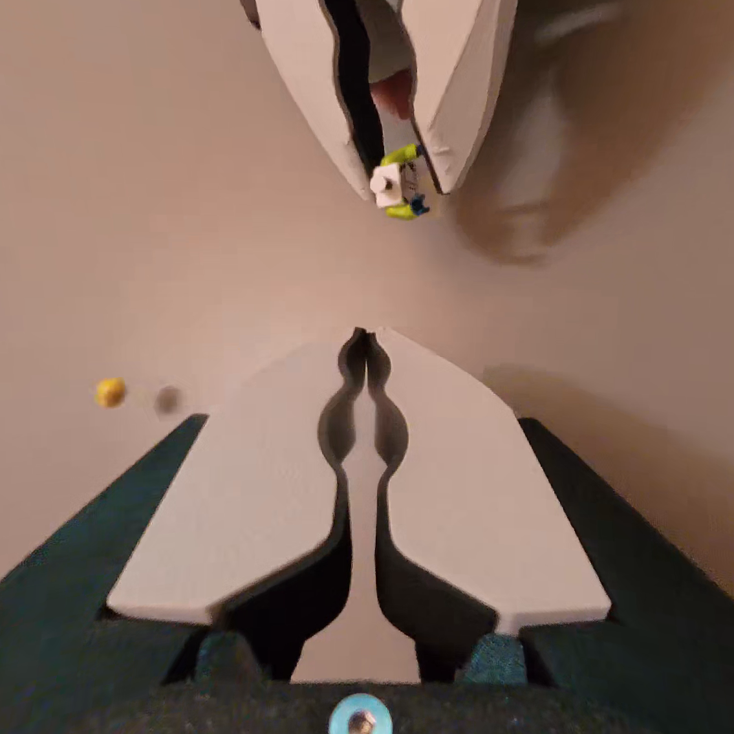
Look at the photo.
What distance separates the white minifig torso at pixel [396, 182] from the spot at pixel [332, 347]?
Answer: ~2.3 in
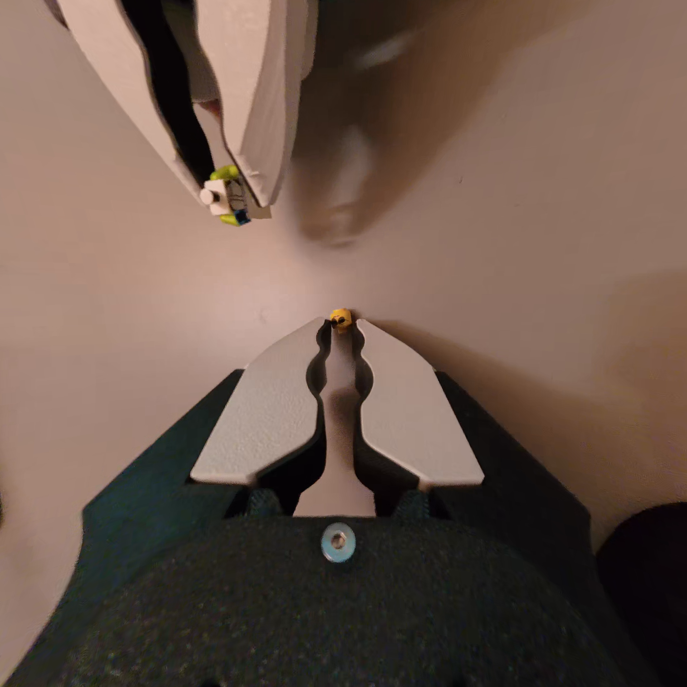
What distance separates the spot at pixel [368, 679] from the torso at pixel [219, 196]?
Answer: ~4.9 in
